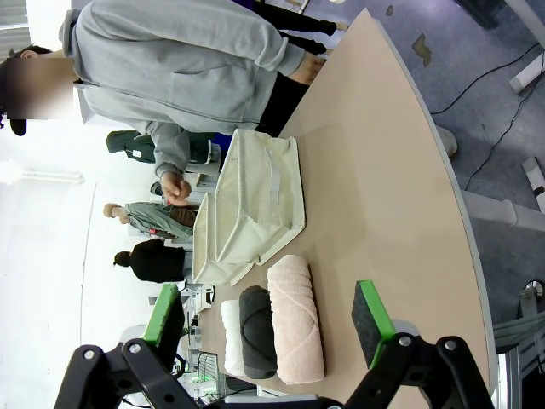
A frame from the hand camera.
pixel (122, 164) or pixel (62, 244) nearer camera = Pixel (62, 244)
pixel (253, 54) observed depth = 0.6 meters
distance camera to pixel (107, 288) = 3.9 meters
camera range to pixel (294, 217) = 0.6 meters
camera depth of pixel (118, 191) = 4.8 meters
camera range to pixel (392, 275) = 0.4 meters
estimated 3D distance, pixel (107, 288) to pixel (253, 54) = 4.4 meters
